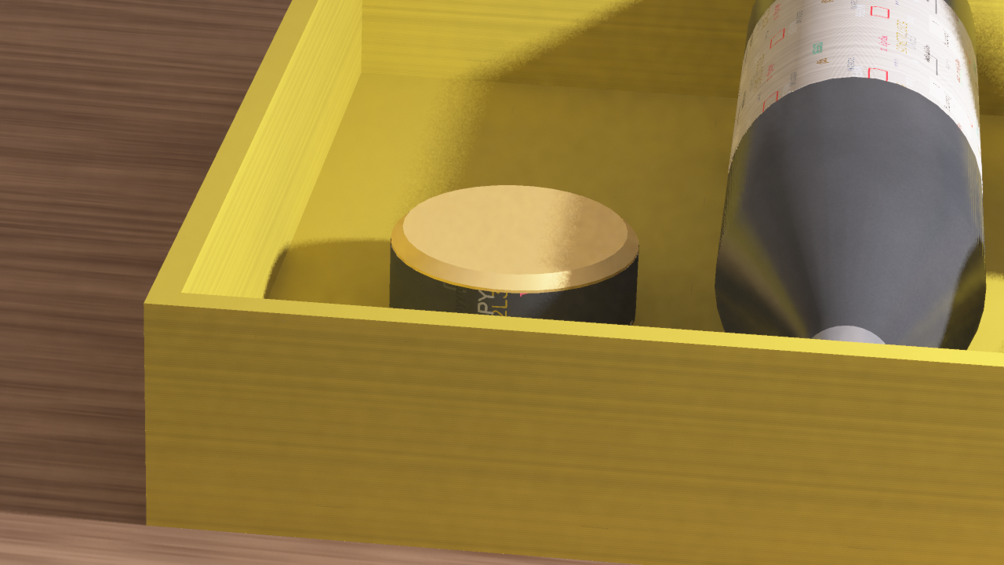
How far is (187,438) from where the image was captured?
41.99 inches

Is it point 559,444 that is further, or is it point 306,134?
point 306,134

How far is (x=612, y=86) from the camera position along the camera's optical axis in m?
1.42

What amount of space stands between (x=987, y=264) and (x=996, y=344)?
6.9 cm

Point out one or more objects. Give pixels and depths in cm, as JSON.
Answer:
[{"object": "can", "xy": [515, 256], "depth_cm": 118.1}]

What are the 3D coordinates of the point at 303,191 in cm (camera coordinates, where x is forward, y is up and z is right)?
(129.5, 3.3, -7.3)

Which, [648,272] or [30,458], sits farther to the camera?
[648,272]

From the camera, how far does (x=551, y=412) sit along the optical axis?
1050 millimetres

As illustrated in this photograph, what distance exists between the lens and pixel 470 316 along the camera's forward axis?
104.8 centimetres

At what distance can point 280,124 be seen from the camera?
1.23 m

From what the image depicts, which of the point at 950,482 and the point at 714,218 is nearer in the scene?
the point at 950,482

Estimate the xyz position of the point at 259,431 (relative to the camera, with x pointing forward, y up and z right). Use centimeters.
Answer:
(106.3, -4.5, -7.3)

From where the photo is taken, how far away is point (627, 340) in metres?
1.04

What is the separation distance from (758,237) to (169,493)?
20.7cm

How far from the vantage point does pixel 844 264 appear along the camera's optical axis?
1.10m

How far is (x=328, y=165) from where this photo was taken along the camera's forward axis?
134.2 centimetres

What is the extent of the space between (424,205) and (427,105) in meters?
0.19

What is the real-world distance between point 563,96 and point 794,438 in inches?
15.58
